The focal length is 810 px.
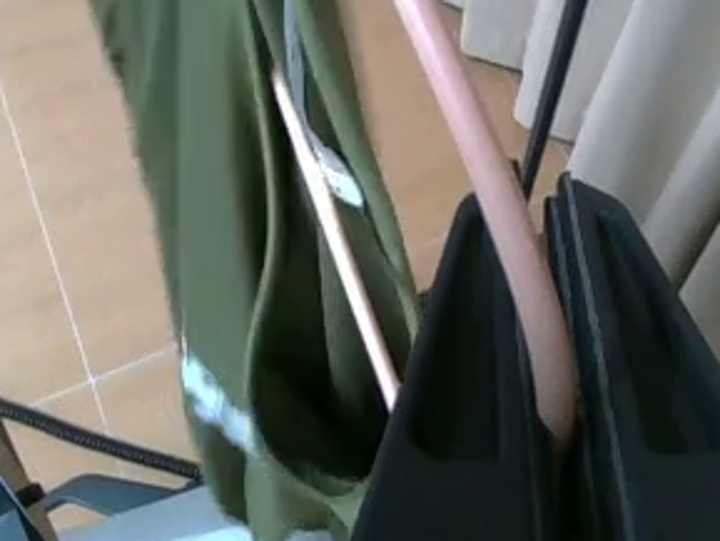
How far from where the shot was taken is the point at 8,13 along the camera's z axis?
154.3 centimetres

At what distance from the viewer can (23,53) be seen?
1.498m

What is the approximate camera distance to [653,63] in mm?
877

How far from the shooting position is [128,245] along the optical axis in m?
1.309

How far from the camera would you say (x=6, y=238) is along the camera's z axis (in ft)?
4.382

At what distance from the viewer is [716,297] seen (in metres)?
1.005

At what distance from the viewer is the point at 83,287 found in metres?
1.285

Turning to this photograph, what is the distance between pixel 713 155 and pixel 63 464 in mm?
928

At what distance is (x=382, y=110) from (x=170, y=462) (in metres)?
0.639

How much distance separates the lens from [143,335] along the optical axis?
1.241 meters

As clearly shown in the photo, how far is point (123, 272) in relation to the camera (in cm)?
129.0

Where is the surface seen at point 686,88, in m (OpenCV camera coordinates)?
(0.361, -0.200, 0.856)

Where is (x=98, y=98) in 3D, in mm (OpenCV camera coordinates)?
(-433, -290, 1437)

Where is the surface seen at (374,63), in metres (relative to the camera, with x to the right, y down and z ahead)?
(0.030, -0.360, 1.424)
